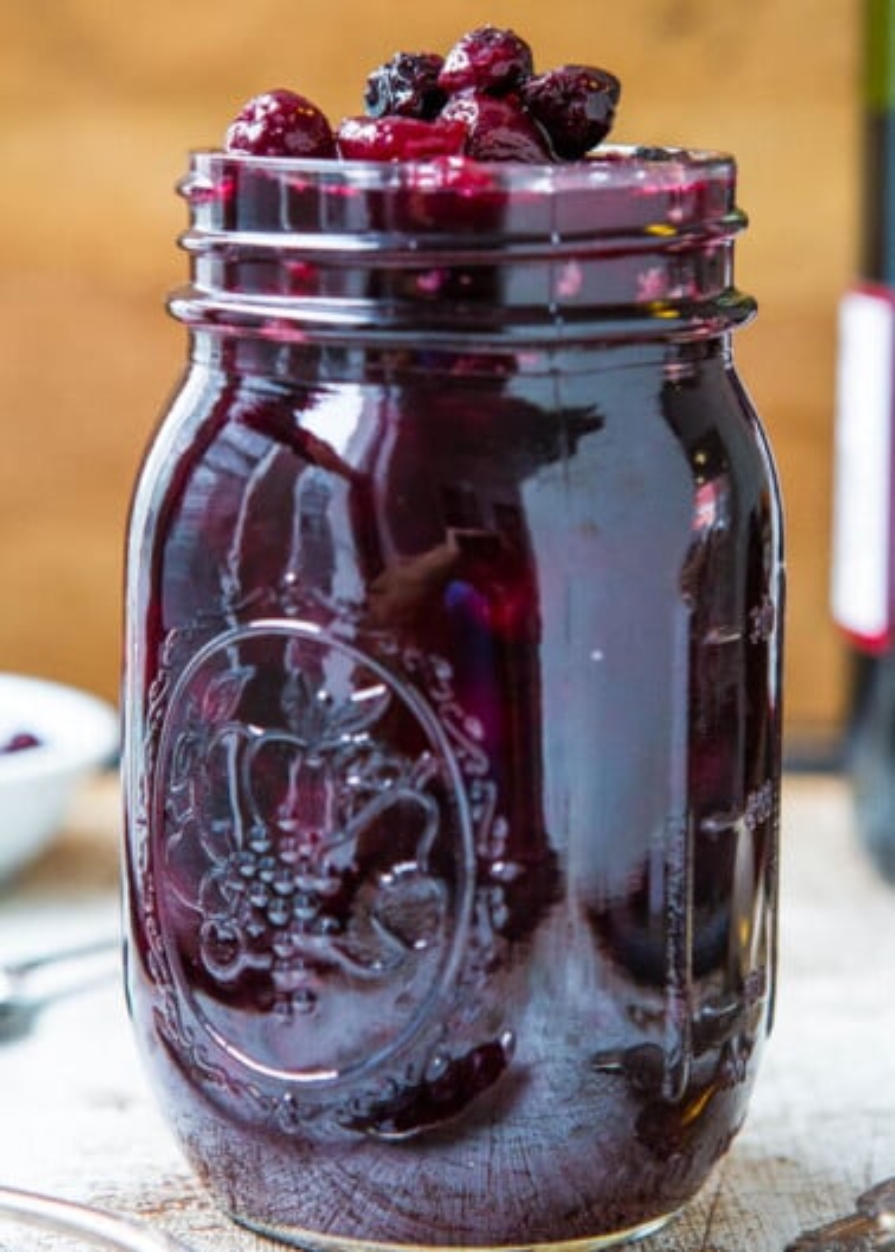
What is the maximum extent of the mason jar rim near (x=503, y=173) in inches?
2.7 inches

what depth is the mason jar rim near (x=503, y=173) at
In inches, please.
17.8 inches

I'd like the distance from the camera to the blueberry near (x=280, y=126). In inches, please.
18.5 inches

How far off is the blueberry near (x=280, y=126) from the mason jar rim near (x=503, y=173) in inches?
1.4 inches

